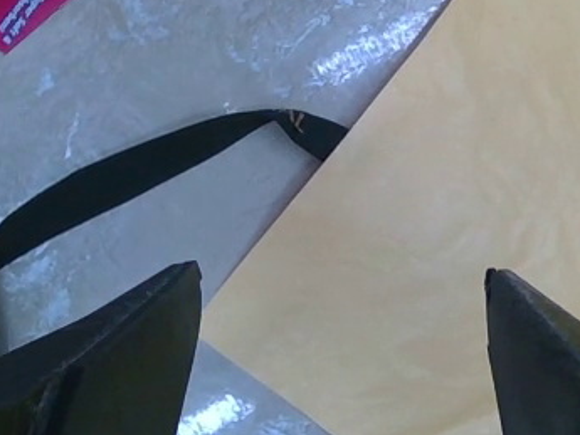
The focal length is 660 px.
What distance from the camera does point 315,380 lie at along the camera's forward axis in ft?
1.104

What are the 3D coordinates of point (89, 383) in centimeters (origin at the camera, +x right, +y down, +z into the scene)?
(-2.7, 2.2, 9.5)

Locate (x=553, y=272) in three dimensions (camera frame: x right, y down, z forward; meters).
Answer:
(0.146, 0.031, 0.351)

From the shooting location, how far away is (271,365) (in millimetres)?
334

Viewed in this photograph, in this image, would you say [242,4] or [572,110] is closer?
[242,4]

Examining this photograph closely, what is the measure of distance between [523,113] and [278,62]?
0.445 ft

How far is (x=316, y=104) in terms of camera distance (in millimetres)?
333

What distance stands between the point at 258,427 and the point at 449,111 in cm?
18.8

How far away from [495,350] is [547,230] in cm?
23.6

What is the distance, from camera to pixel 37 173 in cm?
31.7

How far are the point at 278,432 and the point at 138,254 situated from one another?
0.367 ft

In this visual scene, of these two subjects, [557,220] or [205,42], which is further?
[557,220]

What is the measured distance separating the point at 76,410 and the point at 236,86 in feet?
0.827

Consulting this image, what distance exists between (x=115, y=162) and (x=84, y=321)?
0.215 meters

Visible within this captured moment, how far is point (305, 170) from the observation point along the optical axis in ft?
1.090

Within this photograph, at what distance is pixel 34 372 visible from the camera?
3.60 inches

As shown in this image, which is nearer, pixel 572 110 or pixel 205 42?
pixel 205 42

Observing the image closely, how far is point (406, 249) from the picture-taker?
338 millimetres

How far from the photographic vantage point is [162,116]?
32.3cm

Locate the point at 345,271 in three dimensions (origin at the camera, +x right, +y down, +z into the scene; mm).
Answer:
(29, 27, 334)

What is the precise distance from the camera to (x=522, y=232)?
347 mm
